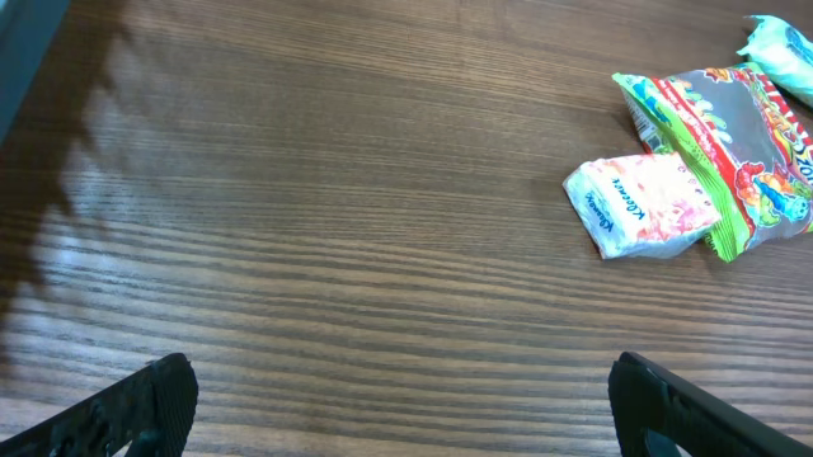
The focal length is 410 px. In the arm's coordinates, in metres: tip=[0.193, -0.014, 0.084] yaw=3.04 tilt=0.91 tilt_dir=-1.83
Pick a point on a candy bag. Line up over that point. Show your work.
Candy bag: pixel (713, 113)
Going straight down, the gripper lands at: (360, 396)
Error right in the image ≈ 0.206 m
Error up in the image ≈ 0.166 m
Image right, in the arm's axes = (cos(yaw), sin(yaw)) = (cos(3.04), sin(3.04)) = (-0.995, 0.101)
Image up, in the arm's axes = (-sin(yaw), cos(yaw)) = (-0.101, -0.995)
Move = error right × image right + error up × image up = 0.206 × (-0.995, 0.101) + 0.166 × (-0.101, -0.995) = (-0.222, -0.144) m
Goal = tip + move = (0.193, -0.014) + (-0.222, -0.144) = (-0.029, -0.158) m
Distance to move = √((-0.222)² + (-0.144)²) = 0.265 m
Lined up to begin with (within 0.02 m)? 0.265 ≥ 0.02, so no
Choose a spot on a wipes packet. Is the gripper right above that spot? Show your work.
Wipes packet: pixel (780, 48)
Going straight down, the gripper lands at: (360, 396)
Error right in the image ≈ 0.320 m
Error up in the image ≈ 0.264 m
Image right, in the arm's axes = (cos(yaw), sin(yaw)) = (cos(3.04), sin(3.04)) = (-0.995, 0.101)
Image up, in the arm's axes = (-sin(yaw), cos(yaw)) = (-0.101, -0.995)
Move = error right × image right + error up × image up = 0.320 × (-0.995, 0.101) + 0.264 × (-0.101, -0.995) = (-0.345, -0.230) m
Goal = tip + move = (0.193, -0.014) + (-0.345, -0.230) = (-0.152, -0.244) m
Distance to move = √((-0.345)² + (-0.230)²) = 0.415 m
Lined up (within 0.02 m)? 0.415 ≥ 0.02, so no
